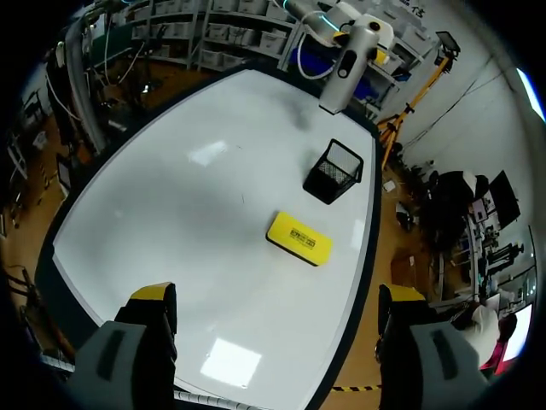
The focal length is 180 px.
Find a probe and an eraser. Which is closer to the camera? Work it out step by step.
Probe: at (345, 64), depth ≈ 20.9 cm
Eraser: at (299, 240), depth ≈ 28.5 cm
Compare the depths: 20.9 < 28.5
Closer to the camera: probe
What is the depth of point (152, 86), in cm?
144.2
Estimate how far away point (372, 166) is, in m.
0.495
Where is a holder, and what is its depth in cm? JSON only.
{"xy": [333, 171], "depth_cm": 30.2}
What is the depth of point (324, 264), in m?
0.308
